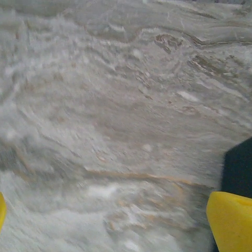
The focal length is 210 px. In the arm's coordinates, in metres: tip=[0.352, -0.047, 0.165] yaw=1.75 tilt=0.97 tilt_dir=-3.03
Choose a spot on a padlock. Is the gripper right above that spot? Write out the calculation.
Padlock: pixel (247, 162)
Where the gripper would land: (92, 227)
Offset right in the image ≈ 0.166 m
Offset up in the image ≈ 0.061 m
Image right, in the arm's axes = (cos(yaw), sin(yaw)) = (cos(1.75), sin(1.75)) = (-0.178, 0.984)
Image up, in the arm's axes = (-sin(yaw), cos(yaw)) = (-0.984, -0.178)
Move = offset right · image right + offset up · image up = 0.166 · (-0.178, 0.984) + 0.061 · (-0.984, -0.178) = (-0.090, 0.152) m
Goal = tip + move = (0.352, -0.047) + (-0.090, 0.152) = (0.262, 0.105) m
Length of the move = √((-0.090)² + 0.152²) = 0.177 m
Lined up (within 0.02 m)? 0.177 ≥ 0.02, so no
